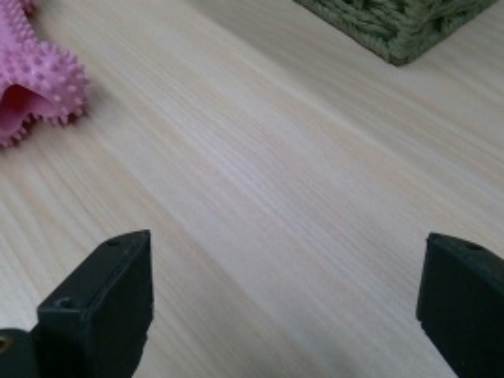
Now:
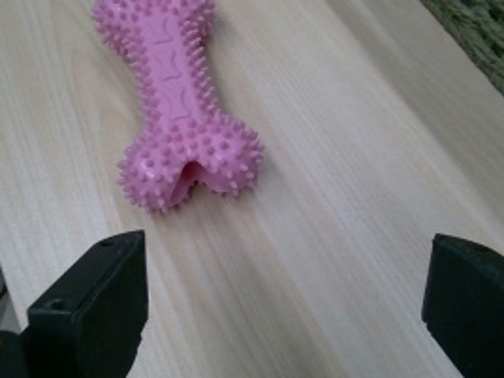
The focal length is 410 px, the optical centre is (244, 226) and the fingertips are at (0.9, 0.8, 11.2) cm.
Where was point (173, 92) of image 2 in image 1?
out of view
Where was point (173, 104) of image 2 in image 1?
out of view
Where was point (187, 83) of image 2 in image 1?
[1, 26]
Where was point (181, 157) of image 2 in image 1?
[0, 80]
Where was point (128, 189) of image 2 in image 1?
out of view
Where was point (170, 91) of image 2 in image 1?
out of view
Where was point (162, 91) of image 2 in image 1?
out of view
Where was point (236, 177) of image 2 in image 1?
[58, 91]
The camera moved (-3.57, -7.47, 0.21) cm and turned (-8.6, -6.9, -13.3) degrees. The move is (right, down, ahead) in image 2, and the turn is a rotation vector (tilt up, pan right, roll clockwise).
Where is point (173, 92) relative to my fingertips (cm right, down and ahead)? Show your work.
Same point in image 1: out of view, so can't triangulate
Depth ≈ 16.6 cm
Right of the camera = (x − centre x) × depth / focal length = (173 − 244) × 16.6 / 410 = -2.9 cm
Down from the camera = (y − centre y) × depth / focal length = (92 − 226) × 16.6 / 410 = -5.4 cm
From the fingertips = (right, down, depth) − fingertips = (-2.9, -5.4, 16.6) − (0.9, 0.8, 11.2) = (-3.8, -6.2, 5.4) cm
Would closing now pinch that exact spot? no
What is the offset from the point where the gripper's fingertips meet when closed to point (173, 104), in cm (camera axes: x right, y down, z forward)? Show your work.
Same point in image 1: out of view, so can't triangulate
Depth ≈ 16.4 cm
Right of the camera = (x − centre x) × depth / focal length = (173 − 244) × 16.4 / 410 = -2.8 cm
Down from the camera = (y − centre y) × depth / focal length = (104 − 226) × 16.4 / 410 = -4.9 cm
From the fingertips = (right, down, depth) − fingertips = (-2.8, -4.9, 16.4) − (0.9, 0.8, 11.2) = (-3.7, -5.7, 5.2) cm
Would closing now pinch that exact spot? no
